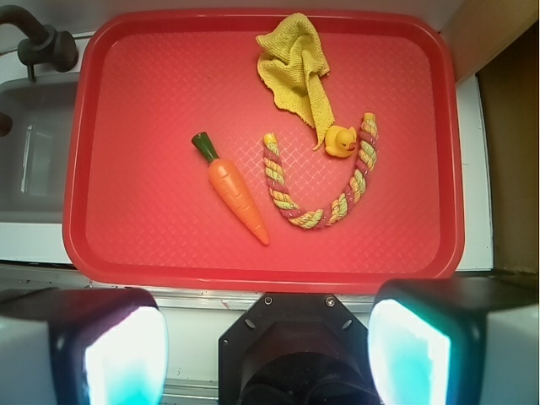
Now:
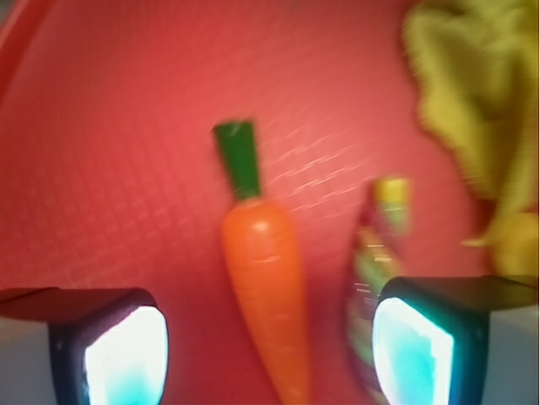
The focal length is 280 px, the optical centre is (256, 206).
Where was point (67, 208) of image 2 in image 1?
[142, 194]
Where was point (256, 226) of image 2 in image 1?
[219, 167]
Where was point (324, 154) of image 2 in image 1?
[241, 135]
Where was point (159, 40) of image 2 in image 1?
[157, 112]
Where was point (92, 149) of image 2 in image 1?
[145, 166]
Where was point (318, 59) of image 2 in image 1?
[226, 97]
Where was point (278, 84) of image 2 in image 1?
[213, 113]
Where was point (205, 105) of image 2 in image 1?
[186, 132]
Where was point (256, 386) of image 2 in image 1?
[246, 239]
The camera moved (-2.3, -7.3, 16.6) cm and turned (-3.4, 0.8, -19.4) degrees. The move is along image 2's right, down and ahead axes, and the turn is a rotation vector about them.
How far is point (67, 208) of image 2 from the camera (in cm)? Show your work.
In image 1: (142, 194)
Lens distortion: too large to triangulate
Depth ≈ 12.9 cm
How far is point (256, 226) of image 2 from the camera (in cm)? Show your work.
In image 1: (219, 167)
Lens distortion: small
Without the rotation = (219, 167) rotated by (3.4, -0.8, 19.4) degrees = (233, 139)
Shift in y = 139 - 226 = -87 px
Pixels from centre = 139 - 206 = -67 px
Depth = (focal length * move down - pixels from centre * move ahead) / shift = (280 * (-7.3) - (-67) * 16.6) / (-87) = (-2044 - (-1112.2)) / (-87) = -931.8 / (-87) = 10.7 cm
